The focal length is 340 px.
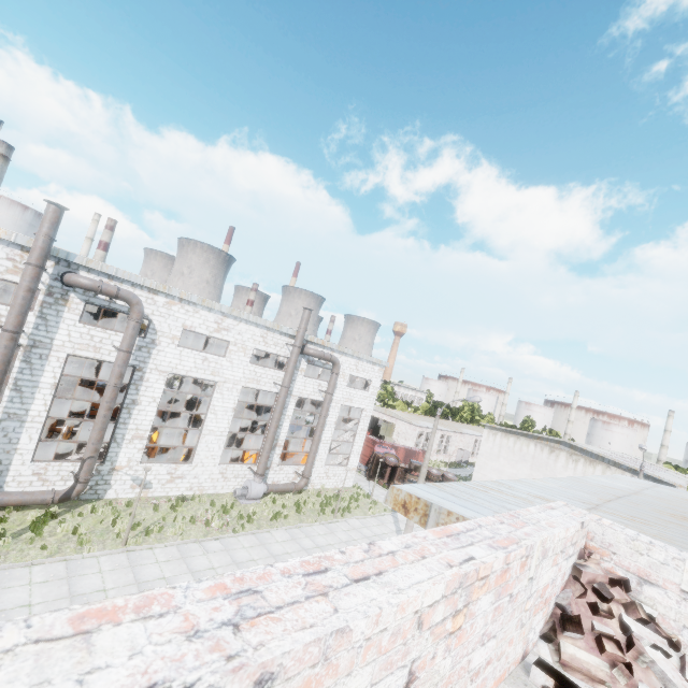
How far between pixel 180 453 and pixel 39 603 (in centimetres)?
1283

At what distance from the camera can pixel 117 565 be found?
1334 centimetres

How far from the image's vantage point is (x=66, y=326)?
1571 centimetres

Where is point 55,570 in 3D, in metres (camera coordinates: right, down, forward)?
(-10.32, 8.09, 12.30)

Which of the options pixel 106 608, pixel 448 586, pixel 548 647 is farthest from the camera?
pixel 548 647

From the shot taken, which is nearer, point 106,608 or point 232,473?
point 106,608

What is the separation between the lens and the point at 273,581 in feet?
3.40

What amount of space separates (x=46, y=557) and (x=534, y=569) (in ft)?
57.4

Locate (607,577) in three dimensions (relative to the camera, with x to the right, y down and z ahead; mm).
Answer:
(2117, 1876, 2760)

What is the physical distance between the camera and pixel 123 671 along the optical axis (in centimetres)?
66

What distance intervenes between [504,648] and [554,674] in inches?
17.0

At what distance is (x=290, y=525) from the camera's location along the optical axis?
20.4m

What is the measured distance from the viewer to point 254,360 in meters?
41.5

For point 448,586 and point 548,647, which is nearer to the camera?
point 448,586

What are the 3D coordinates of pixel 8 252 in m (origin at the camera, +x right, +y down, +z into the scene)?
(-13.82, -3.78, 14.16)

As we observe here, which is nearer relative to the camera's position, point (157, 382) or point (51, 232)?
point (51, 232)

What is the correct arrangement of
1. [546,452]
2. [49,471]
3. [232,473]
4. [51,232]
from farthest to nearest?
[546,452] → [232,473] → [49,471] → [51,232]

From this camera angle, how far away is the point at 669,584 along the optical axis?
262cm

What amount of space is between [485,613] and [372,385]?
28.8m

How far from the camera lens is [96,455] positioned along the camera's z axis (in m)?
16.1

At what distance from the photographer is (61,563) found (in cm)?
1267

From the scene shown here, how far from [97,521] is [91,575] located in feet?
12.3

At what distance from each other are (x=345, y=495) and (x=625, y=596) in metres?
26.2
